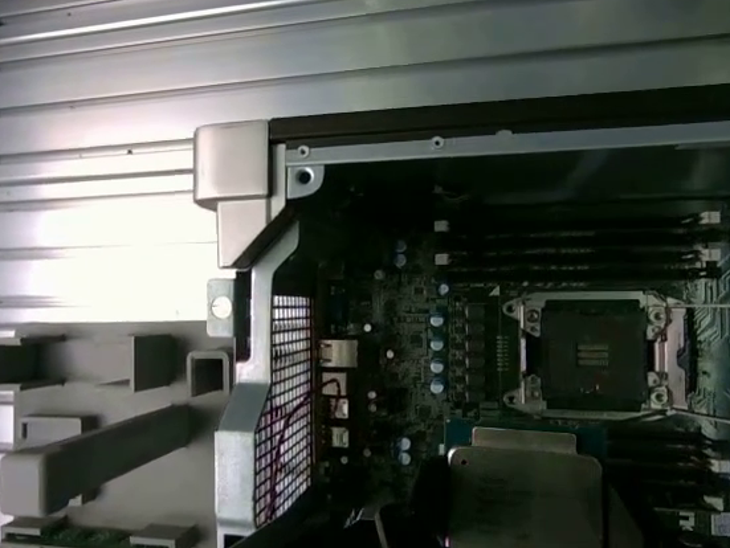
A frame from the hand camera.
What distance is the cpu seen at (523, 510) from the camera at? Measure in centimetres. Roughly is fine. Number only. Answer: 12
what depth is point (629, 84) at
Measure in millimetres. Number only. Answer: 330
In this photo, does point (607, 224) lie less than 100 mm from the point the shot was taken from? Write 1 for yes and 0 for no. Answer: 0
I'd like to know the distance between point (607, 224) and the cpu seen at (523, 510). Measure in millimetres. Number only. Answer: 228
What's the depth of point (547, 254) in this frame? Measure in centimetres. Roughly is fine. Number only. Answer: 31
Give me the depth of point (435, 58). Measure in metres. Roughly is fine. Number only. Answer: 0.36
